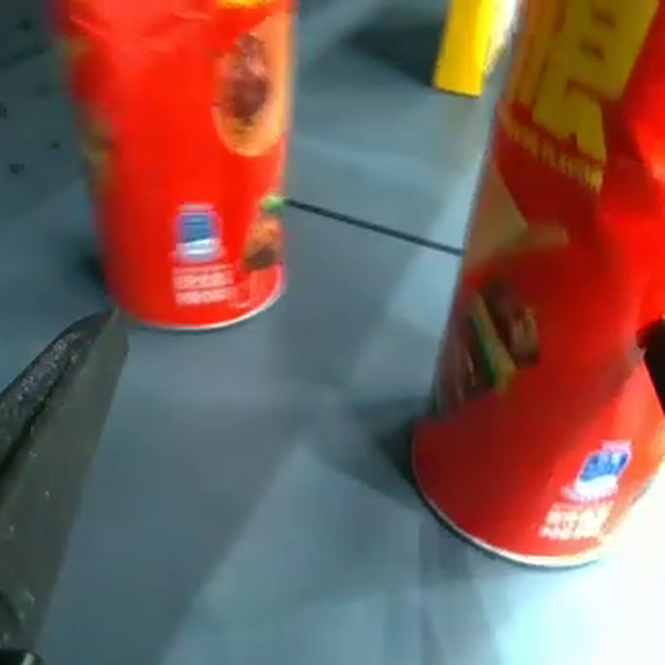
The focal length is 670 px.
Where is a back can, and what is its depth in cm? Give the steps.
Location: (179, 166)
Endpoints: (91, 164), (285, 164)
Span in pixels = 285 - 91 = 194 px
Physical span ≈ 6.0 cm
Distance = focal length · physical span / span in pixels = 670 · 6.0 / 194 = 20.7 cm
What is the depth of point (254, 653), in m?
0.16
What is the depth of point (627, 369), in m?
0.13
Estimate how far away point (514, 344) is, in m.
0.14
